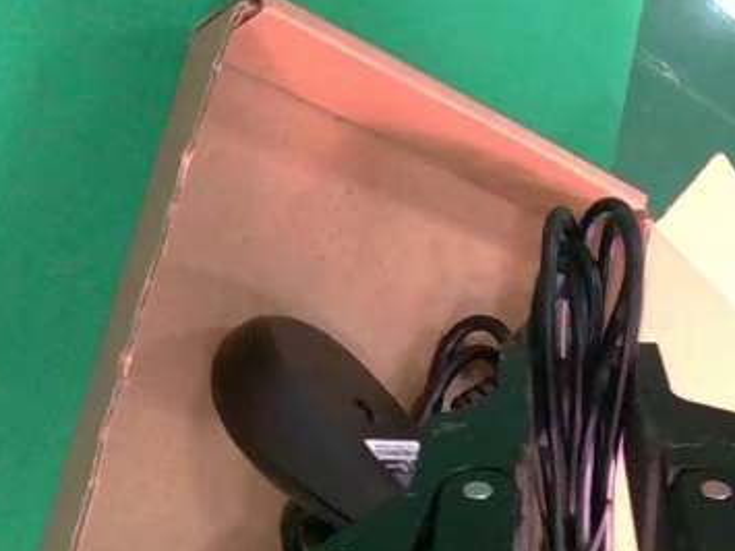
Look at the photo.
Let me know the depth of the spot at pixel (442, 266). The depth is 38.5 cm.
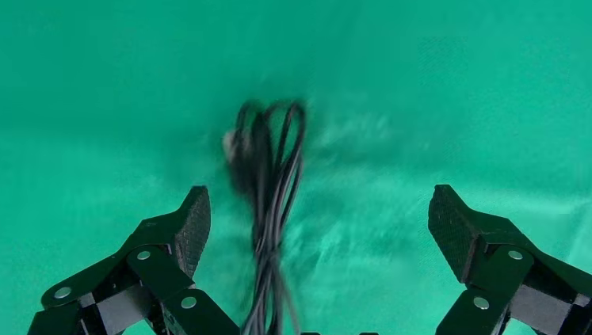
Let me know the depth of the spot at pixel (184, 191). The depth is 18.2 cm.
